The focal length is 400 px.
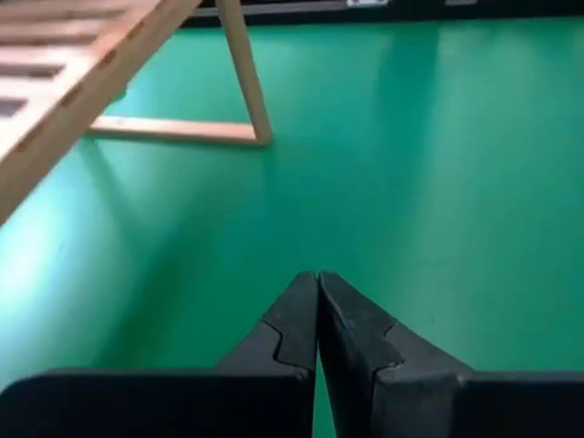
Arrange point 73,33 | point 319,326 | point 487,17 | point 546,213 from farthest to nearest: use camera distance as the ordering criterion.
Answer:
point 487,17 > point 546,213 > point 73,33 > point 319,326

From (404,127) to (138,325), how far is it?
0.280 m

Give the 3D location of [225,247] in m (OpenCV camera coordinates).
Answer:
(-0.052, 0.023, 0.311)

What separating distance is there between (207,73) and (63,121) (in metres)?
0.353

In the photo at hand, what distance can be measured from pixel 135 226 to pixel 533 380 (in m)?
0.347

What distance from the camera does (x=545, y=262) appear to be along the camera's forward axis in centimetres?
25.7

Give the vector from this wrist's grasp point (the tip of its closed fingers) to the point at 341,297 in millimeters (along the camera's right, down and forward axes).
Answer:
(3, -3, -24)

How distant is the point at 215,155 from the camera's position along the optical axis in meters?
0.385

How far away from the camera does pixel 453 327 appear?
0.240m

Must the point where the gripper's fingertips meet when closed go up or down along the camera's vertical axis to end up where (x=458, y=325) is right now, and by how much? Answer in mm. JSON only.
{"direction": "down", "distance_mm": 45}

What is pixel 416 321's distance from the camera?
0.808 ft

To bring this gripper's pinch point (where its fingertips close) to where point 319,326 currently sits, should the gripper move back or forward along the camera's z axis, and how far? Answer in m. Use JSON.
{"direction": "back", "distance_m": 0.025}

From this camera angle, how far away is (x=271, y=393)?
3.3 cm

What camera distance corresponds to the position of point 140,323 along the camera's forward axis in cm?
28.0

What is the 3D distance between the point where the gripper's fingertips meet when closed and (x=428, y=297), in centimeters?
16.9

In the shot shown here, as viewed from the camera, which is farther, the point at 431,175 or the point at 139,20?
the point at 431,175

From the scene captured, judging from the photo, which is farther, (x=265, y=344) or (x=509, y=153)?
(x=509, y=153)

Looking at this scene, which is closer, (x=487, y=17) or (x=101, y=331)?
(x=101, y=331)

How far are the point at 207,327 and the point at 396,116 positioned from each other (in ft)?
0.838

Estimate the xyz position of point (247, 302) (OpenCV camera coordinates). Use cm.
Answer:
(-3.1, 5.9, 27.6)

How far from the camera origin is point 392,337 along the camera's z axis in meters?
0.067

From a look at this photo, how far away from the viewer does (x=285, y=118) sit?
1.321ft

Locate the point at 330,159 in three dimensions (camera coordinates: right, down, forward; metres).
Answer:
(0.034, -0.053, 0.353)

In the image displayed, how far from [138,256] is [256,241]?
0.100 m

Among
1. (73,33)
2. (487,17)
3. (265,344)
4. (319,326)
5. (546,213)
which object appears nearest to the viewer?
(265,344)

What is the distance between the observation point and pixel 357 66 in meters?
0.440

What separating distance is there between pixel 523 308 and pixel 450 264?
0.049 metres
